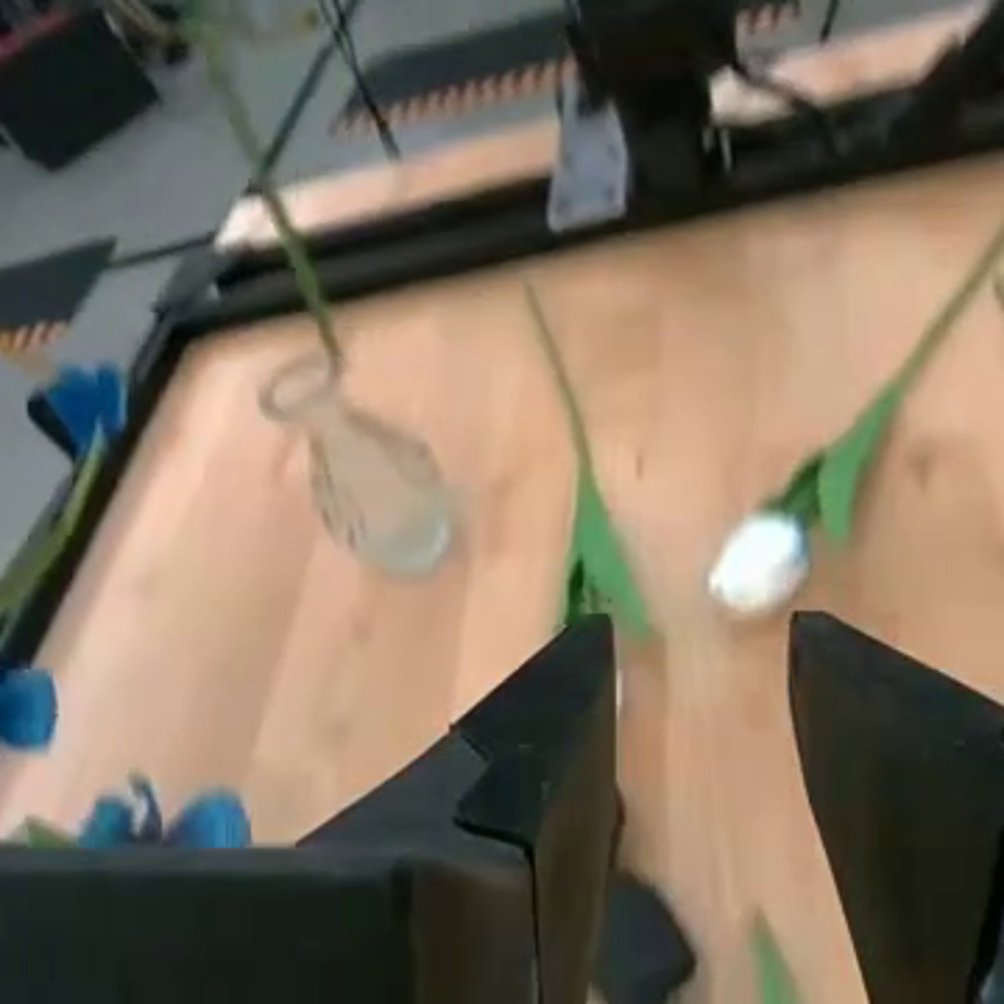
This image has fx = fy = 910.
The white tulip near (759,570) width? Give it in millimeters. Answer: 32 millimeters
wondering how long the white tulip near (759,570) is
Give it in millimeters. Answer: 45 millimeters
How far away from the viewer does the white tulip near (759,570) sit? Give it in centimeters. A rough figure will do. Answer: 36 centimeters
